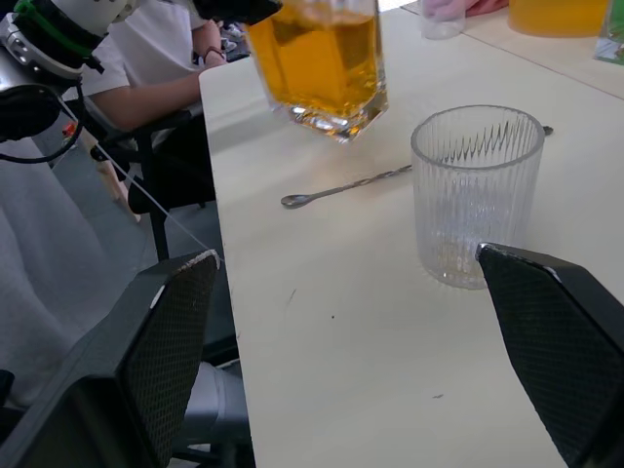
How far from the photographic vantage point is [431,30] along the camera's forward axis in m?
0.550

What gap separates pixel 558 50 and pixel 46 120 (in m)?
0.562

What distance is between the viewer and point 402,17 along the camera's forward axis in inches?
26.22

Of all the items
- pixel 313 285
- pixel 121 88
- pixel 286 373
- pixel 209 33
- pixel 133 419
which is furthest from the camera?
pixel 209 33

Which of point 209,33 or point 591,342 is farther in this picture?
point 209,33

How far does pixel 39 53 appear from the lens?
1.074ft

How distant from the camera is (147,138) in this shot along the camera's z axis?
95.3cm

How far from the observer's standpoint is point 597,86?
381mm

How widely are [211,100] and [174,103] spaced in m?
0.403

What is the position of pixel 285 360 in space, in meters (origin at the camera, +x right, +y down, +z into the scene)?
(-0.016, 0.080, 0.236)

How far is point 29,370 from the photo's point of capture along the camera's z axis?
1.846 feet

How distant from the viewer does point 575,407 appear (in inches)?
2.67

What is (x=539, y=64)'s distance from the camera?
0.440 meters

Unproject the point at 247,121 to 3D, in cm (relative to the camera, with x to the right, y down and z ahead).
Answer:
(-8.3, -14.2, 49.7)

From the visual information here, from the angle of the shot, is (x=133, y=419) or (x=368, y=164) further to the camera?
(x=368, y=164)

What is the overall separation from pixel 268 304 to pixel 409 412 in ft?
0.386

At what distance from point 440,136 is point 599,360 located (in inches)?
7.59

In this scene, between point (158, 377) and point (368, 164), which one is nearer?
point (158, 377)

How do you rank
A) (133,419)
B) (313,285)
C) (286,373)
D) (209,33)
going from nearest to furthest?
(133,419)
(286,373)
(313,285)
(209,33)

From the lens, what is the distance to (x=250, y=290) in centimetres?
28.4

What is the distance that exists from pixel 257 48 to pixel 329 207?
0.163m

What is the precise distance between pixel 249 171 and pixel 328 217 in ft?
0.412

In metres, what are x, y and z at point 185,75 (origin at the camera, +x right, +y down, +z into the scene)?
(-0.314, -0.389, 0.957)
